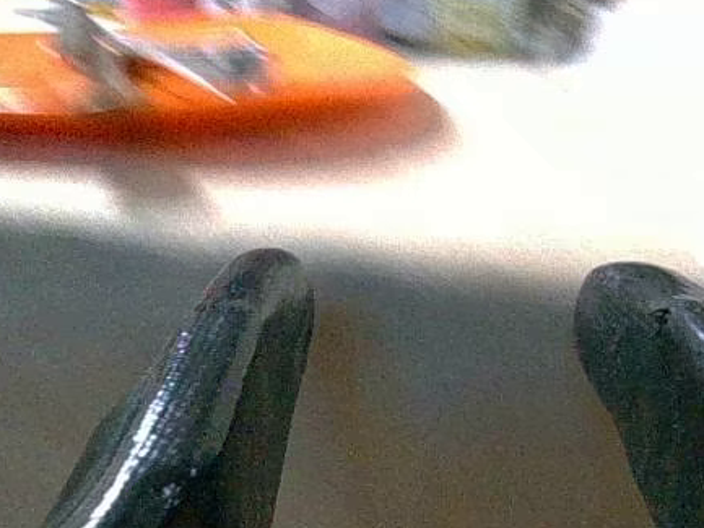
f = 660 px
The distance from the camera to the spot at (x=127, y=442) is 6 cm.
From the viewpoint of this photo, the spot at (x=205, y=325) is 8 cm away.
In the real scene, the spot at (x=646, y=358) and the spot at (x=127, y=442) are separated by 6 cm, point to point.
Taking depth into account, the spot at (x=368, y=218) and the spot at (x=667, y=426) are 7 cm apart.
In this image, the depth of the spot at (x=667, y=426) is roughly 7 cm.
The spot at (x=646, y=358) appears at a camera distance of 8 cm.
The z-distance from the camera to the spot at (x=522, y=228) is 12 cm.
